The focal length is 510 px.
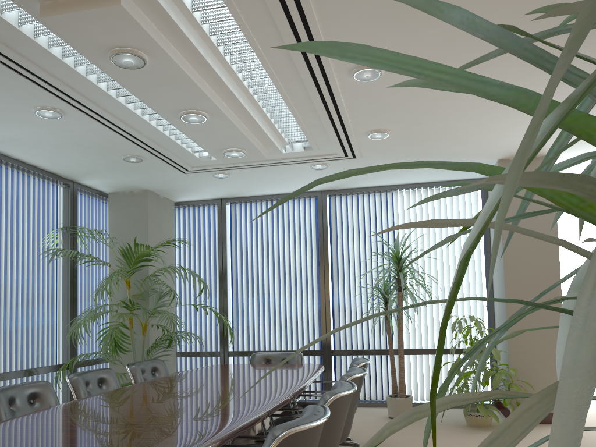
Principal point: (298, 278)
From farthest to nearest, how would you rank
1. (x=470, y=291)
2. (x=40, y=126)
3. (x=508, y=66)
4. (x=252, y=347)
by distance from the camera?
(x=252, y=347), (x=470, y=291), (x=40, y=126), (x=508, y=66)

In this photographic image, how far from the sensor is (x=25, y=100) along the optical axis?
13.3 feet

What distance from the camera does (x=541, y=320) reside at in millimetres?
5821

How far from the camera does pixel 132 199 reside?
701cm

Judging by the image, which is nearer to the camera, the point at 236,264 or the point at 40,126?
the point at 40,126

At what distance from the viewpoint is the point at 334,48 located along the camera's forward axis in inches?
12.6

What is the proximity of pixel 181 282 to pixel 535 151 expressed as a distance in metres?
7.79

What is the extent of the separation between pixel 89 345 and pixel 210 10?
5.02 metres

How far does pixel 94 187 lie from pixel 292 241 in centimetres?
278

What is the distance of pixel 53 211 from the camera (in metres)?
6.28

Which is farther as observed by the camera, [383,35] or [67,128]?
[67,128]

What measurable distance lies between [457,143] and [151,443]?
443 centimetres

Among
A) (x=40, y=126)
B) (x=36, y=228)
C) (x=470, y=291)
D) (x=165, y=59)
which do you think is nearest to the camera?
(x=165, y=59)

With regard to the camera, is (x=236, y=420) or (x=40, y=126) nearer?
(x=236, y=420)

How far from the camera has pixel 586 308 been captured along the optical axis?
0.21m

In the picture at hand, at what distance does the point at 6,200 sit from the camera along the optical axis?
555 centimetres

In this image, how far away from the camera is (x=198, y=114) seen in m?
3.89

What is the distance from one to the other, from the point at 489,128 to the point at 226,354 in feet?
15.1

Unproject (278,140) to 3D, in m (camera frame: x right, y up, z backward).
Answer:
(-0.19, 1.36, -5.08)

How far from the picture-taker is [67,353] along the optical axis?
625cm

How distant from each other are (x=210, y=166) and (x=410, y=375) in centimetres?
380

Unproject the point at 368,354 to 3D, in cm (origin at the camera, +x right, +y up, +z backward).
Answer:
(97, -105, -707)

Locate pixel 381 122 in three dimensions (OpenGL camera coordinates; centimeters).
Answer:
(77, 143, -473)
